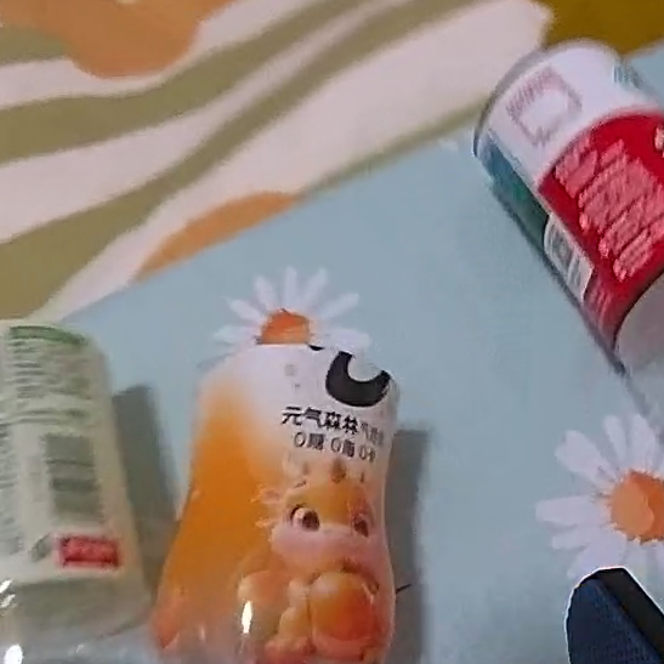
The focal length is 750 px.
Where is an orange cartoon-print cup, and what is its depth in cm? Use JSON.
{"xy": [272, 601], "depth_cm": 16.1}
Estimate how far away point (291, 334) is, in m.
0.261
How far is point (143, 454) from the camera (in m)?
0.250
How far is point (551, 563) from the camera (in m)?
0.202
